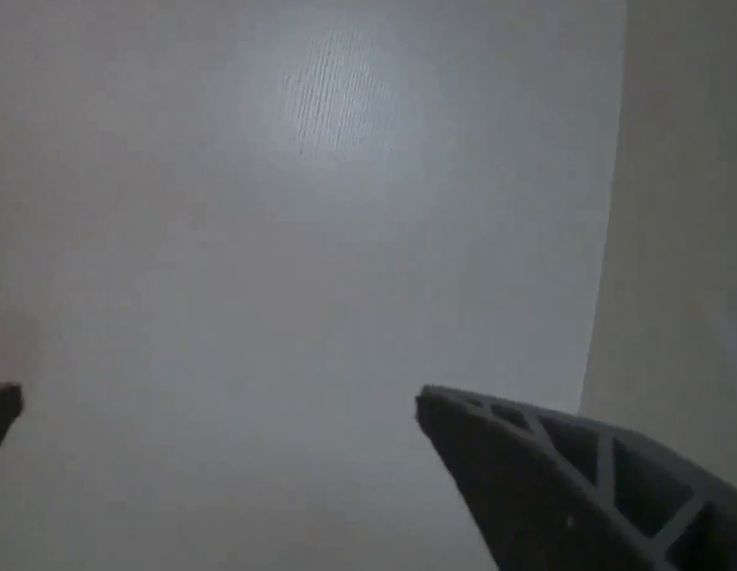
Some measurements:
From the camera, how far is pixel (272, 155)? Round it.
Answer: Somewhere near 0.51 metres.
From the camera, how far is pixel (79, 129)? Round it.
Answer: Somewhere near 0.49 metres.
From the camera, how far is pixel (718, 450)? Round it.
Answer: Somewhere near 0.36 metres.
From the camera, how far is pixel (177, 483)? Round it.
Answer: Somewhere near 0.51 metres.
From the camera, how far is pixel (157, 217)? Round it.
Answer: Somewhere near 0.50 metres.
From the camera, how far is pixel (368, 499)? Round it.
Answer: Somewhere near 0.53 metres.
